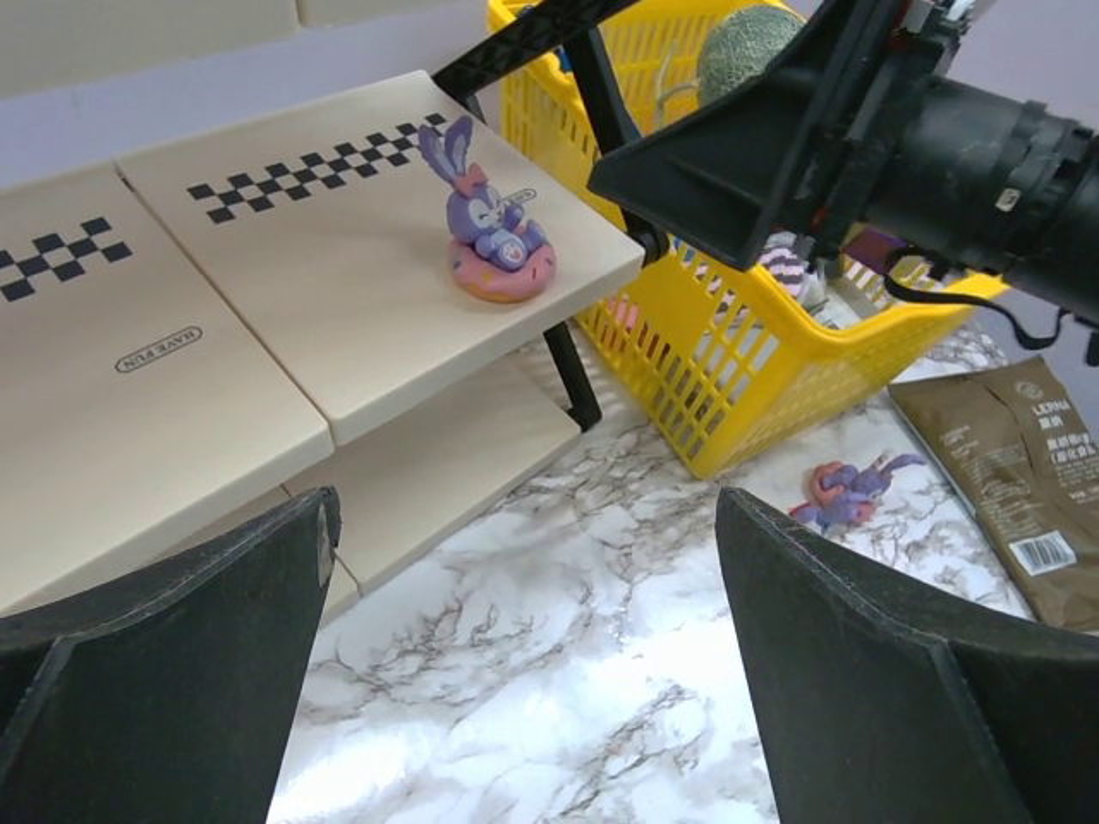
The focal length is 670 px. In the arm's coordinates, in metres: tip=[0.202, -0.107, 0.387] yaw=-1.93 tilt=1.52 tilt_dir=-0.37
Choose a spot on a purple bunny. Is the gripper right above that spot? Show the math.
Purple bunny: pixel (483, 222)
Where the gripper would land: (448, 781)
Offset right in the image ~ -0.014 m (measured in the arm's xy plane; from this camera angle, the point appears right of the landing spot)
Offset up in the image ~ 0.231 m
Image right, in the arm's axes = (cos(yaw), sin(yaw)) = (cos(-1.93), sin(-1.93)) = (-0.352, -0.936)
Image up, in the arm's axes = (-sin(yaw), cos(yaw)) = (0.936, -0.352)
Move = offset right * image right + offset up * image up = -0.014 * (-0.352, -0.936) + 0.231 * (0.936, -0.352) = (0.221, -0.068) m
New position = tip + move = (0.202, -0.107) + (0.221, -0.068) = (0.423, -0.175) m
Length of the move = sqrt(0.221**2 + (-0.068)**2) = 0.231 m
Lined up (within 0.02 m)? 0.231 >= 0.02, so no
